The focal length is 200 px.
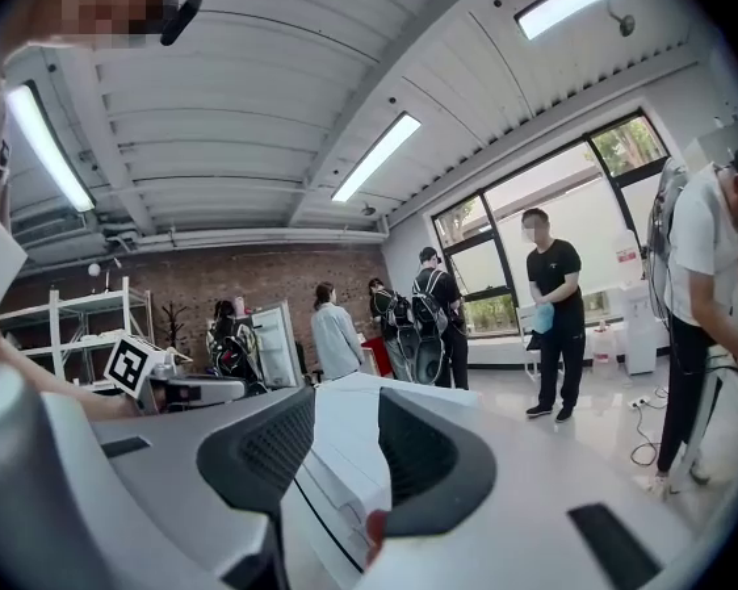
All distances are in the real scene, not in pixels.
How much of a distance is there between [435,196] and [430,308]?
2.067 metres

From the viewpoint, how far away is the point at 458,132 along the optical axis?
182.4 centimetres

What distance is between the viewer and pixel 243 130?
1.203 m

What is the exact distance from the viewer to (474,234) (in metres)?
2.926

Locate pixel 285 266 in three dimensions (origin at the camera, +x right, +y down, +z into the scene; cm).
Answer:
(-127.9, -44.7, 286.6)

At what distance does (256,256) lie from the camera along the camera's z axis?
2.627 m

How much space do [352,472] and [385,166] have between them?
2.801 metres

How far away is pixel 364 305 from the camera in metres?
3.553

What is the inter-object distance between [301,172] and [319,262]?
4.960ft

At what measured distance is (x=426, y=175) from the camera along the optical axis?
8.648 ft

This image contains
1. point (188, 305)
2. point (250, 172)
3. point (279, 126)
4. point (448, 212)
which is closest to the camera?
point (279, 126)

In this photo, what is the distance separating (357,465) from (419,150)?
9.185ft

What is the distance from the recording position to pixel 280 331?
1.732 m

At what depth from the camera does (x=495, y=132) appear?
1833 mm

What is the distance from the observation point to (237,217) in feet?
7.877

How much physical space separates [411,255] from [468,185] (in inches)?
60.12

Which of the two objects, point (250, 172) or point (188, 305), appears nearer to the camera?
point (250, 172)

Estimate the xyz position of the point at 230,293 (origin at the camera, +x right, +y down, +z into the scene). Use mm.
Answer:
(-1869, -14, 2314)

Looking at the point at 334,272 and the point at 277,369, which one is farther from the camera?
the point at 334,272

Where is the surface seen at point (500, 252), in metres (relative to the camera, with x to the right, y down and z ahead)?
(1.938, -0.604, 2.622)

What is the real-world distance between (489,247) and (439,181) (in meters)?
1.264

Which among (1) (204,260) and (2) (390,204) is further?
(2) (390,204)

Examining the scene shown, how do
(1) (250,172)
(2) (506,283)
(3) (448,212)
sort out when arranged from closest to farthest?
1. (1) (250,172)
2. (2) (506,283)
3. (3) (448,212)
